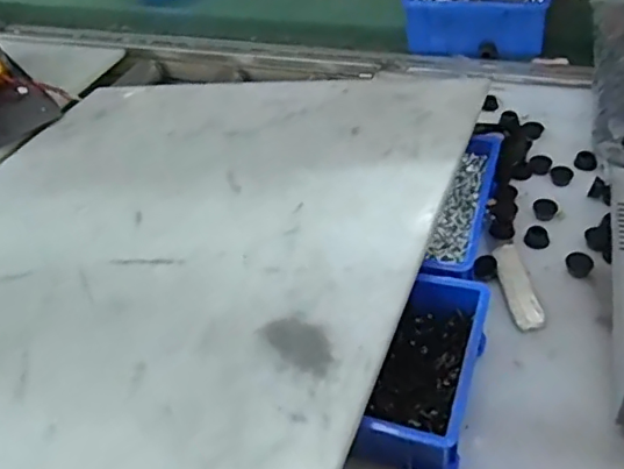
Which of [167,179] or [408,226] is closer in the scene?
[408,226]

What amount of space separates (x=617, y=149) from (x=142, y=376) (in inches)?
19.98

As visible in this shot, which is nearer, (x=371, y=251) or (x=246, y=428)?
(x=246, y=428)

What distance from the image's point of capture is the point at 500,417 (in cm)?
50.9

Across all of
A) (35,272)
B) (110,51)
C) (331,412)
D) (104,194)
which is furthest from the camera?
(110,51)

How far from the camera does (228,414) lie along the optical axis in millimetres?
460

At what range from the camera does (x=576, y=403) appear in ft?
1.684

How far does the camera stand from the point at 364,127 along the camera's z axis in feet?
2.266

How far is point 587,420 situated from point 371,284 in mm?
198

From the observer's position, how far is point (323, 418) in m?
0.437

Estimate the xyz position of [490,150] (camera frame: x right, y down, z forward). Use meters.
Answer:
(0.188, -0.088, 0.663)

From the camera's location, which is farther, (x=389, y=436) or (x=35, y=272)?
(x=35, y=272)

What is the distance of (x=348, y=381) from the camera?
454 mm

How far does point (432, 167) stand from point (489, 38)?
0.359 meters

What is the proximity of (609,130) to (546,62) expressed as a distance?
0.783ft

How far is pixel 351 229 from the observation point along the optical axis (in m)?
0.573

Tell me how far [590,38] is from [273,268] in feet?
1.965

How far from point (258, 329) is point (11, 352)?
8.61 inches

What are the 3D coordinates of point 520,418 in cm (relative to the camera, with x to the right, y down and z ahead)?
(16.3, 14.3, 50.7)

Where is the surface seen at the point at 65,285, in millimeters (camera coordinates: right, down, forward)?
(-222, 45, 619)

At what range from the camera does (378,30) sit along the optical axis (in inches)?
37.03

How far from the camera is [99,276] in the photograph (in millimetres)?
615

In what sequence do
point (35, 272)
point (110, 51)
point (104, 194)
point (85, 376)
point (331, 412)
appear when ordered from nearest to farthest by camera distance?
point (331, 412) < point (85, 376) < point (35, 272) < point (104, 194) < point (110, 51)
